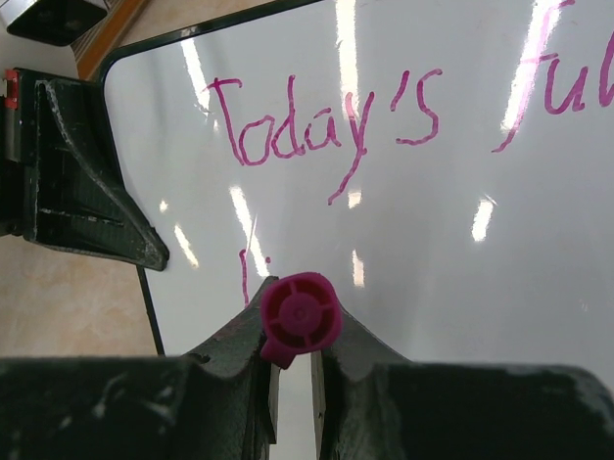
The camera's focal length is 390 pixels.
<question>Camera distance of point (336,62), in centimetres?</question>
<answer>About 17.5 centimetres</answer>
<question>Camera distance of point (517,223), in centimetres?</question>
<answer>About 17.5 centimetres</answer>
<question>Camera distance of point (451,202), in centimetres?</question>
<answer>About 18.1 centimetres</answer>
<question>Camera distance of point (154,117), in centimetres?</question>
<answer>About 22.1 centimetres</answer>
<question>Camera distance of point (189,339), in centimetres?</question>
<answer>About 25.2 centimetres</answer>
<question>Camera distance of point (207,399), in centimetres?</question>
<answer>About 4.4 centimetres</answer>
